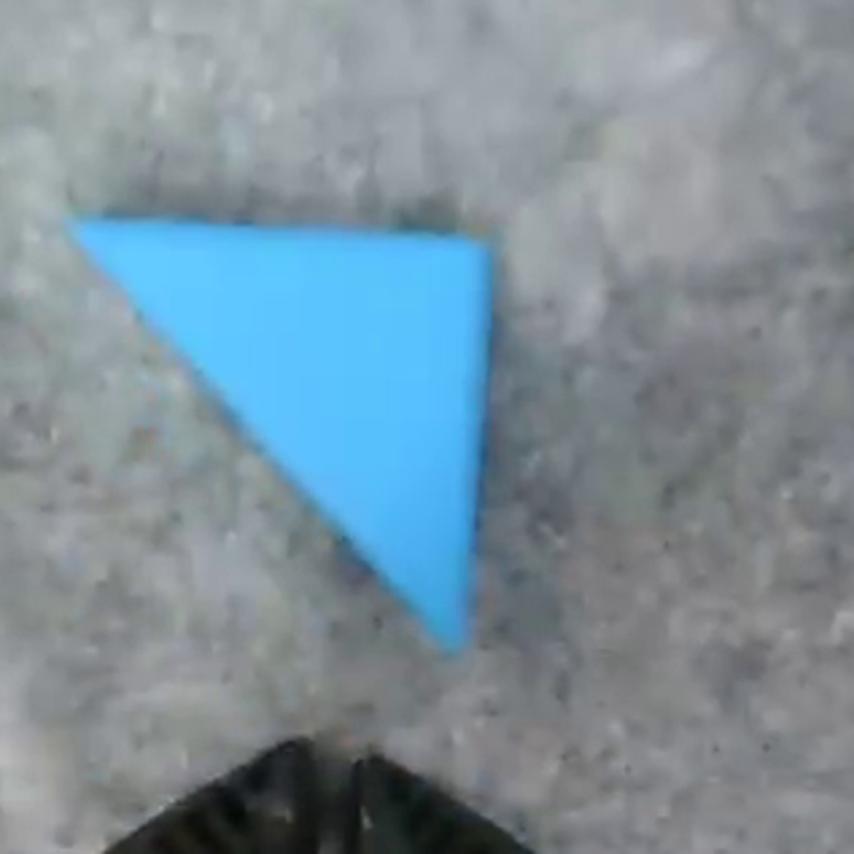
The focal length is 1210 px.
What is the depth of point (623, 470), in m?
0.111
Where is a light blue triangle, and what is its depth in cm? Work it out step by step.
Pixel: (332, 391)
Opposite edges: (258, 442), (480, 240)
Size in the image = √((480 − 258)² + (442 − 240)²) = 300 px
Actual size ≈ 2.4 cm
Depth = focal length × actual size ÷ size in the image = 1210 × 2.4 ÷ 300 = 9.7 cm
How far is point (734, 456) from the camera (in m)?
0.111
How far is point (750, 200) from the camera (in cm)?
10.5
